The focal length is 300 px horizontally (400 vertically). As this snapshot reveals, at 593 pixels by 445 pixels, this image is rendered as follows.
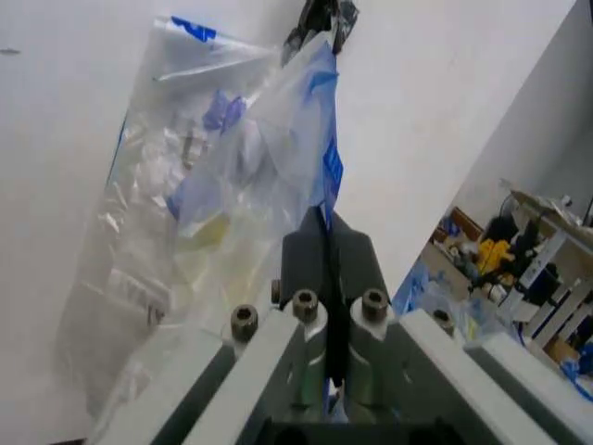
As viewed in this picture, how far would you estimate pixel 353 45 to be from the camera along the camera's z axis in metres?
0.383

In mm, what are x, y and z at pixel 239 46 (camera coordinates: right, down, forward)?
(-57, -137, 307)

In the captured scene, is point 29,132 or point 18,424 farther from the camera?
point 18,424

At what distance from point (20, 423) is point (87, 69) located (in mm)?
367

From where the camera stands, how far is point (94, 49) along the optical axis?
0.851 feet

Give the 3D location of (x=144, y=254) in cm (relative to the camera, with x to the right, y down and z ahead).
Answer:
(-15.6, 2.3, 30.9)

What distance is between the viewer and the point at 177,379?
0.211 feet

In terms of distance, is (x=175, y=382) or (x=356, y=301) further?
(x=356, y=301)

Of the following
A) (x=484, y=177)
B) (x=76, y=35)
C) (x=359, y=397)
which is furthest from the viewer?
(x=484, y=177)

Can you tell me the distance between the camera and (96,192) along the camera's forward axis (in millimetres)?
310

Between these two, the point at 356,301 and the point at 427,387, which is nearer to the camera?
the point at 427,387

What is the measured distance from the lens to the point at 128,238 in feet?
1.006

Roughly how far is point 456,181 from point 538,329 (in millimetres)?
2694

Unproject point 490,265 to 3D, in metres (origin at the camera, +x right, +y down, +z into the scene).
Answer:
(2.362, 0.366, 3.596)

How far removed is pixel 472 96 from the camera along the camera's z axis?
55.1 centimetres

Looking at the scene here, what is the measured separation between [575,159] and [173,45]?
5.532 m

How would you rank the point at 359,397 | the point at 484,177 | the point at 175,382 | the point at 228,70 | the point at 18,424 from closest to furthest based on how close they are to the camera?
1. the point at 175,382
2. the point at 359,397
3. the point at 228,70
4. the point at 18,424
5. the point at 484,177

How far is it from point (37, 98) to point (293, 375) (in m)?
0.305

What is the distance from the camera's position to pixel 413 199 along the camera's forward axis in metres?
0.612

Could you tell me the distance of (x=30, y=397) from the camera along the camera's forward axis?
0.379 metres

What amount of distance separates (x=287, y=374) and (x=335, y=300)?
0.094 ft

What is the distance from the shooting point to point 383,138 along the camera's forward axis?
485 millimetres

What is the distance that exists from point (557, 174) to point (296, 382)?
5.555 meters
